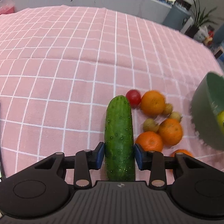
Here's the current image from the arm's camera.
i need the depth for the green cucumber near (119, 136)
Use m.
0.134
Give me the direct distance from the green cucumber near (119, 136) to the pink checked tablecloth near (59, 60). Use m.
0.199
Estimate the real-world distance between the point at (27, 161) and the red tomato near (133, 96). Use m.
0.198
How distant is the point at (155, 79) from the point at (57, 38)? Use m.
0.257
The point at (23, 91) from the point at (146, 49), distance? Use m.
0.306
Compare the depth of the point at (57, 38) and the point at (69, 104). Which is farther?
point at (57, 38)
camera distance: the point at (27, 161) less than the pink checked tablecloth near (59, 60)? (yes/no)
yes
